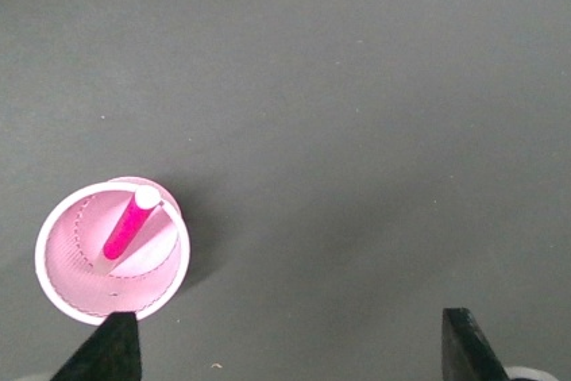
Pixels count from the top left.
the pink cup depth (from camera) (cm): 37.3
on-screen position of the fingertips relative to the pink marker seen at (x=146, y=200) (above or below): below
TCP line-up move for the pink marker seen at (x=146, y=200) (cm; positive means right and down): (-10.9, -1.0)
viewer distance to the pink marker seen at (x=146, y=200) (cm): 34.8
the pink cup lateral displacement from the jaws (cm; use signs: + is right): -11.8
